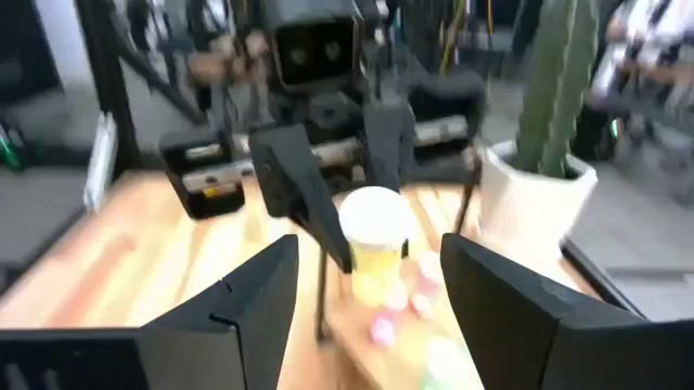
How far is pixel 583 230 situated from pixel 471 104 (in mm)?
2434

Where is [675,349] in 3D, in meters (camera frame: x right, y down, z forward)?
(0.040, 0.019, 0.042)

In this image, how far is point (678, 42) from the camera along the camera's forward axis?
9.287 feet

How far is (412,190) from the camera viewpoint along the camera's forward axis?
2.208ft

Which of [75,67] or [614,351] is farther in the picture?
[75,67]

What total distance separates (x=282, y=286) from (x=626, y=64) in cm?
416.7

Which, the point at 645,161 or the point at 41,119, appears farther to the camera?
the point at 645,161

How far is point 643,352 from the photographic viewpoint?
0.045 meters

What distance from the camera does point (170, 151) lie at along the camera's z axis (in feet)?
0.611

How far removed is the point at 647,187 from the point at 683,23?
1.426 m

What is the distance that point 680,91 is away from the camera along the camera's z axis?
3.045 m

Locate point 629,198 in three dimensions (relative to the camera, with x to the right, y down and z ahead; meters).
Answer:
(2.117, 0.047, 2.576)

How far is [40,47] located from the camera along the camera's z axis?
2908 millimetres

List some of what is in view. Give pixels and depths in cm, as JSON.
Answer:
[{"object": "bottle", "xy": [373, 244], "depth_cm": 12.1}]

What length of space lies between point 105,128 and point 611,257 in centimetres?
238.7

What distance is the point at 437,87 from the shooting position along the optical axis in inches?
8.02

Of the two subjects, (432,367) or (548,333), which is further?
(432,367)

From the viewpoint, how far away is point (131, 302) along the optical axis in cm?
38.9
